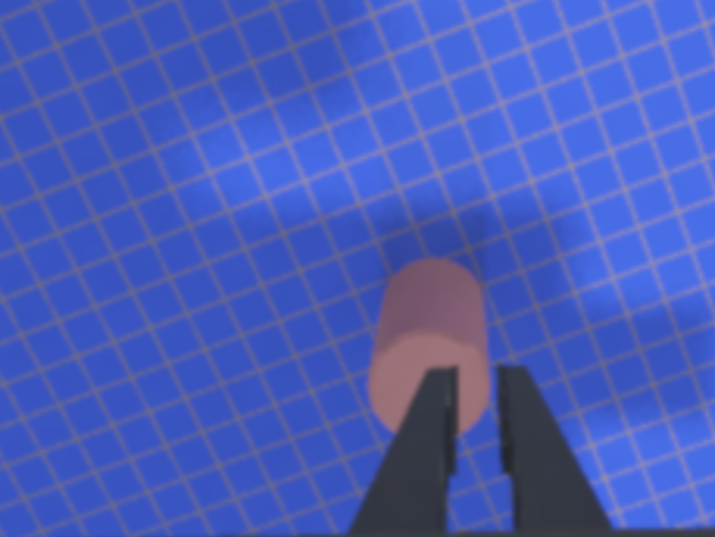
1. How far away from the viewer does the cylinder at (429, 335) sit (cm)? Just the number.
17.7
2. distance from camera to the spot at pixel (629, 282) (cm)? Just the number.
21.3
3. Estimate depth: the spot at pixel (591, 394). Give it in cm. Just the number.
22.1
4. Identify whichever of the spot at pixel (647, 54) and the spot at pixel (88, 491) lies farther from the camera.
spot at pixel (88, 491)
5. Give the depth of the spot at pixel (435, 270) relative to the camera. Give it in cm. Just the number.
20.7
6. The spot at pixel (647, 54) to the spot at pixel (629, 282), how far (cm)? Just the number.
4.5
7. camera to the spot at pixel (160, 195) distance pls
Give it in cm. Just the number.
21.6
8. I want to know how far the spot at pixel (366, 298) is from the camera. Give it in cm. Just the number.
21.8
